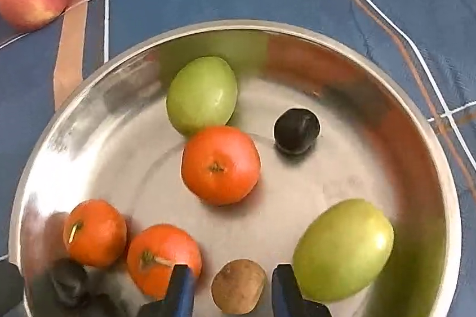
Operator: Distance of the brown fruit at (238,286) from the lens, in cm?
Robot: 12.3 centimetres.
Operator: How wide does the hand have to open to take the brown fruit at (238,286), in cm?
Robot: 1.9 centimetres.
